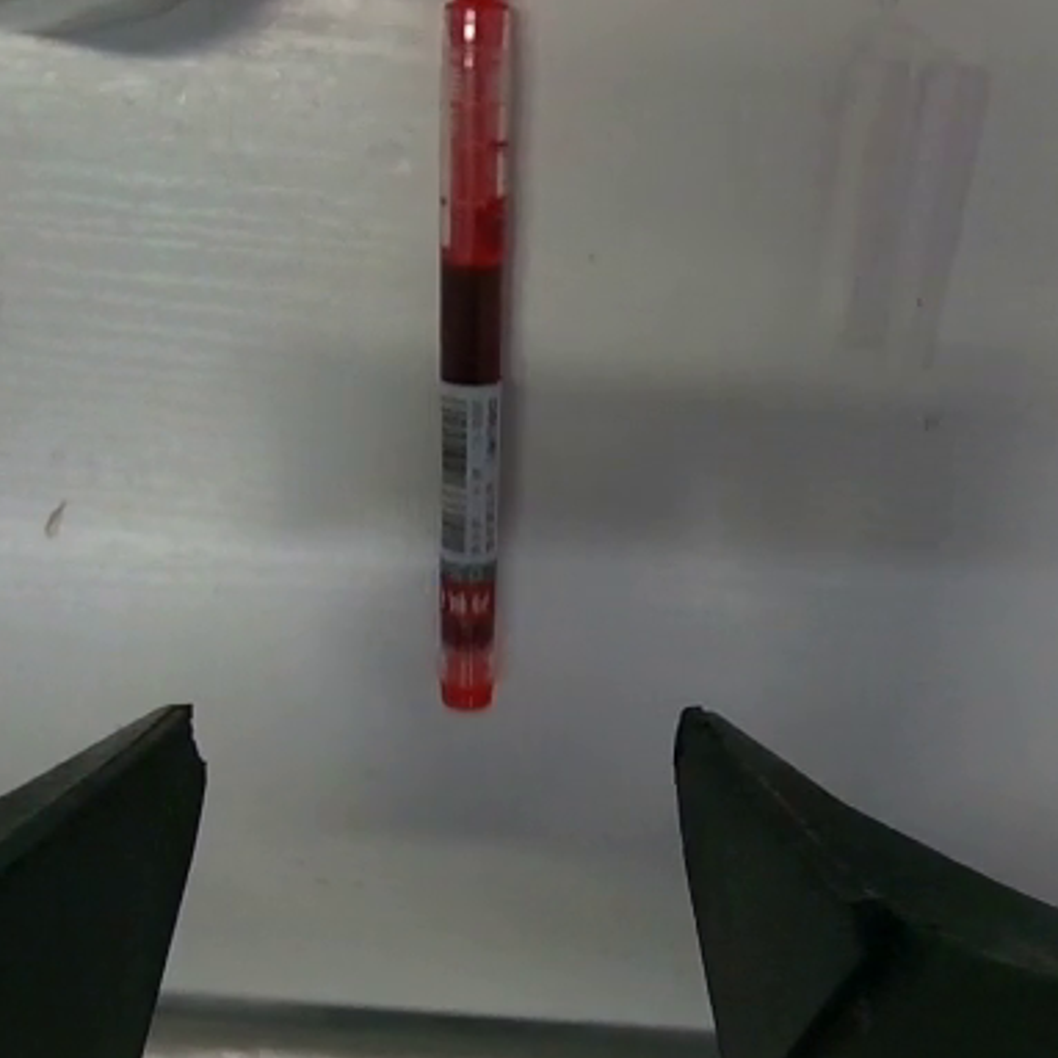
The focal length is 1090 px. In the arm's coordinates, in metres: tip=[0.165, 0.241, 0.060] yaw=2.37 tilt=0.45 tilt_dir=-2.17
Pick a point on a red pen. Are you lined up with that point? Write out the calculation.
Red pen: at (473, 98)
Going straight down, the gripper lands at: (464, 616)
Error right in the image ≈ 0.003 m
Error up in the image ≈ 0.081 m
Image right, in the arm's axes = (cos(yaw), sin(yaw)) = (cos(2.37), sin(2.37)) = (-0.717, 0.697)
Image up, in the arm's axes = (-sin(yaw), cos(yaw)) = (-0.697, -0.717)
Move = error right × image right + error up × image up = 0.003 × (-0.717, 0.697) + 0.081 × (-0.697, -0.717) = (-0.059, -0.056) m
Goal = tip + move = (0.165, 0.241) + (-0.059, -0.056) = (0.106, 0.185) m
Length of the move = √((-0.059)² + (-0.056)²) = 0.081 m
Lined up (within 0.02 m)? 0.081 ≥ 0.02, so no
